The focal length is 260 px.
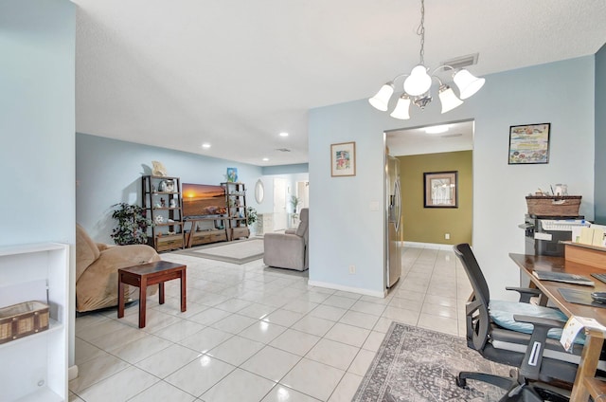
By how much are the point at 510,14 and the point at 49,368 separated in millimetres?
3726

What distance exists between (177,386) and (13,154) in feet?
5.63

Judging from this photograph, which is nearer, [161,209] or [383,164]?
[383,164]

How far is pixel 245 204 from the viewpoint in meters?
8.53

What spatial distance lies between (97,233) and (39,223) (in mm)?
4440

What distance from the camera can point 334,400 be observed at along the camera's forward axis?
159 centimetres

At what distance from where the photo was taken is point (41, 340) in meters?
1.60

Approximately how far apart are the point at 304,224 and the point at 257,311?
6.19 ft

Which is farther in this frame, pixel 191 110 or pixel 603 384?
pixel 191 110

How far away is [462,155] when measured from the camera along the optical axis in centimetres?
601

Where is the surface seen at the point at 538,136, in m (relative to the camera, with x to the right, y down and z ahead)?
(2.17, -0.60, 2.41)

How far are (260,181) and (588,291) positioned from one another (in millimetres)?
8809

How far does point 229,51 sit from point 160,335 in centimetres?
257

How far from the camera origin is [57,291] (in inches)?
62.6

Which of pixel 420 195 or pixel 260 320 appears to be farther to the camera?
pixel 420 195

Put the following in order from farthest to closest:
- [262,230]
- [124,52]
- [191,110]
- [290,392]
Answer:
[262,230] → [191,110] → [124,52] → [290,392]

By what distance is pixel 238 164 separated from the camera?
8.57 meters

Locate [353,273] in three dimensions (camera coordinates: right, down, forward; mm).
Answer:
(659, 942, 3402)

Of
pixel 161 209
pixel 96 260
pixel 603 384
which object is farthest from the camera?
pixel 161 209

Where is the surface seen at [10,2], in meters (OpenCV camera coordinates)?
(-1.68, -1.14, 1.51)

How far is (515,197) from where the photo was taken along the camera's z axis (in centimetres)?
250

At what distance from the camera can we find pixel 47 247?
1.47 metres

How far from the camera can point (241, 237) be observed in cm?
808
